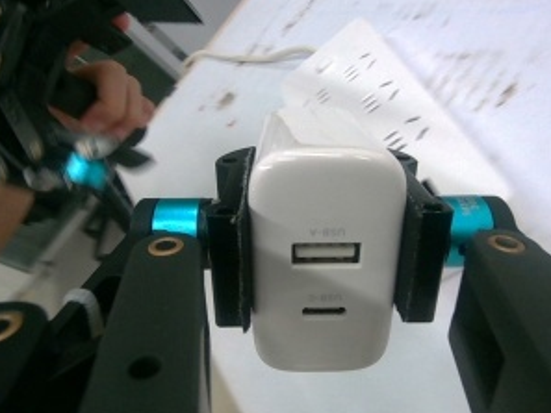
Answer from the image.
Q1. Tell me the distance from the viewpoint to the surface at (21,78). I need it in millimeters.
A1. Around 202 mm.

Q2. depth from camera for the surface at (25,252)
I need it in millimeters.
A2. Around 2858 mm.

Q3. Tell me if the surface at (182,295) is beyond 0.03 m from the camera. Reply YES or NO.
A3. YES.

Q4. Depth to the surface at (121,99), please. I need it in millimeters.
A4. Around 261 mm.

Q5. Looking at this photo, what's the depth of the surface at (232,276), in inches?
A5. Around 3.4 in.

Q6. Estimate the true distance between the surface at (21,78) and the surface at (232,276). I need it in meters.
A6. Around 0.183 m.

